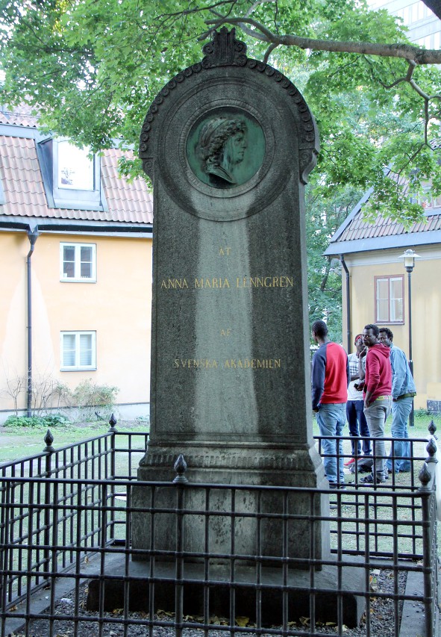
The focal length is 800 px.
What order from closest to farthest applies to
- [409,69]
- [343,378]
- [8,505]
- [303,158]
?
[8,505] → [303,158] → [343,378] → [409,69]

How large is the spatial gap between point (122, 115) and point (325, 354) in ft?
23.1

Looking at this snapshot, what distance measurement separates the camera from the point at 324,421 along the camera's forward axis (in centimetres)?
998

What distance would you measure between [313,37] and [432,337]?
12804 millimetres

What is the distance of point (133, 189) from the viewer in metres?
25.0

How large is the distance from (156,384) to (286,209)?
155 centimetres

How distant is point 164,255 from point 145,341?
19.3m

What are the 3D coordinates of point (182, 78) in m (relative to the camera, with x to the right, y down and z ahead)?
(-0.28, -1.76, 5.84)

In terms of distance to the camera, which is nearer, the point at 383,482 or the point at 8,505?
the point at 8,505

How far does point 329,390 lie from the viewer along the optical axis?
9.94 metres

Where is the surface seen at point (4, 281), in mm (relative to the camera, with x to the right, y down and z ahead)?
(-5938, -1003, 21875)

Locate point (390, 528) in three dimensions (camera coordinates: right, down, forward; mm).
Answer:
(1761, 2170, 8250)

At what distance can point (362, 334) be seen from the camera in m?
11.5

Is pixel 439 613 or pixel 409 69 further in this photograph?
pixel 409 69

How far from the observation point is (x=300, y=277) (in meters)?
5.54

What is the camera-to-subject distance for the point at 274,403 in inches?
217

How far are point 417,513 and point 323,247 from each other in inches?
1182

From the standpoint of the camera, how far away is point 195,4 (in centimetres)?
1066

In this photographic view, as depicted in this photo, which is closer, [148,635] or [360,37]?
[148,635]

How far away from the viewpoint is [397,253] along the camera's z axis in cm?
2558

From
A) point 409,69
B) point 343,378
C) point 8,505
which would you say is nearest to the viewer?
point 8,505

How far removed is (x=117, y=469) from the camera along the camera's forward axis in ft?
40.6

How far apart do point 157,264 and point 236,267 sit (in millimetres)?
596
